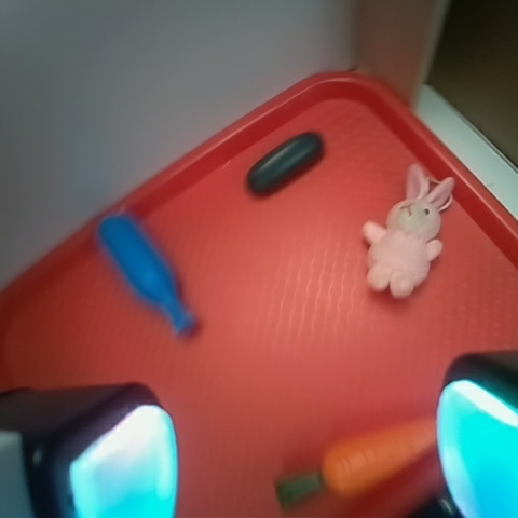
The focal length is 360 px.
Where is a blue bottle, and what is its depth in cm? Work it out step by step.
Pixel: (144, 267)
Opposite edges: (132, 286), (165, 261)
Apparent size = √((165 − 132)² + (286 − 261)²) = 41 px
True size ≈ 3.0 cm
Distance = focal length × true size / apparent size = 360 × 3.0 / 41 = 26.3 cm
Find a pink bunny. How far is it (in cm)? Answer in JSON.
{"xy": [405, 247], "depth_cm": 23.5}
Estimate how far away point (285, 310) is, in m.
0.268
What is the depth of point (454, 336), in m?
0.252
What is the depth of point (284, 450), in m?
0.240
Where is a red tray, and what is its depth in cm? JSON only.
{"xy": [303, 360], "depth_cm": 25.6}
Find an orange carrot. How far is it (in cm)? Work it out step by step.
Pixel: (359, 463)
Opposite edges: (347, 441), (370, 487)
Apparent size = √((370 − 347)² + (487 − 441)²) = 51 px
True size ≈ 3.1 cm
Distance = focal length × true size / apparent size = 360 × 3.1 / 51 = 21.9 cm
